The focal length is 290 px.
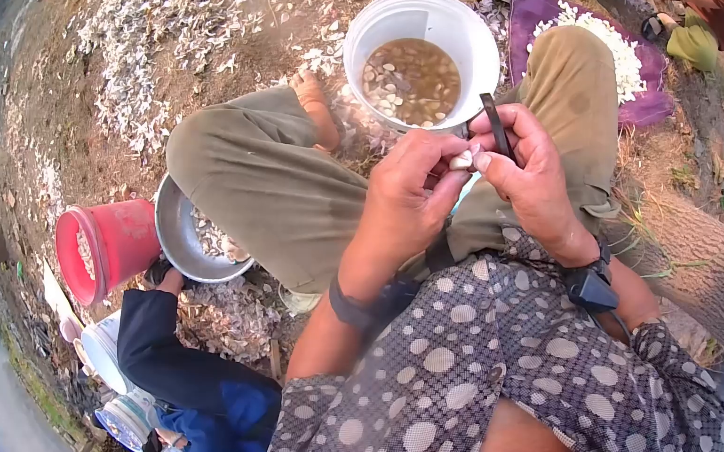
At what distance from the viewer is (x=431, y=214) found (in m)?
0.249

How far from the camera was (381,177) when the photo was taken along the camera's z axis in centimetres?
24.5

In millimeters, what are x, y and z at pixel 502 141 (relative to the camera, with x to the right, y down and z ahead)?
(126, -77, 232)

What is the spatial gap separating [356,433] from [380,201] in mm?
199

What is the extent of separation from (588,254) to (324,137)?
2.003 feet

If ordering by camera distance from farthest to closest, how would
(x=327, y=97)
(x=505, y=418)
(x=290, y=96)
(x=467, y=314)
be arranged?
(x=327, y=97)
(x=290, y=96)
(x=467, y=314)
(x=505, y=418)

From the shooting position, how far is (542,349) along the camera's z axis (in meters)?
0.189

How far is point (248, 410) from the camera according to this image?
64.2 centimetres

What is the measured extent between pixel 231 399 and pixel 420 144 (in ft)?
2.514

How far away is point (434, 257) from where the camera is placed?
340mm

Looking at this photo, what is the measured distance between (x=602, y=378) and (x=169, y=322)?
0.924 meters

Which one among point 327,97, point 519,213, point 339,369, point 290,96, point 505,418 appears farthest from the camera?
point 327,97

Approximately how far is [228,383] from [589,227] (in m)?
0.853

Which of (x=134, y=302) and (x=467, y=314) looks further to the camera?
(x=134, y=302)

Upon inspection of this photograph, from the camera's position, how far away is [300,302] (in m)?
0.388

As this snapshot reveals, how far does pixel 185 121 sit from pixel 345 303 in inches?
11.11

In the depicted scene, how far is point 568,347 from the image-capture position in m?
0.176

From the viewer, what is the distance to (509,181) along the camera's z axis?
0.712 ft

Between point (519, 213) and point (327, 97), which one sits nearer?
point (519, 213)

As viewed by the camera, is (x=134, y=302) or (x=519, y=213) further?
(x=134, y=302)

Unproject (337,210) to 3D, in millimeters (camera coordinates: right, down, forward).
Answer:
(-31, -20, 369)

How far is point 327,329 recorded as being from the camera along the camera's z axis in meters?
0.311

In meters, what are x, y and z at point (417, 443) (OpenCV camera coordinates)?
(0.038, 0.149, 0.155)
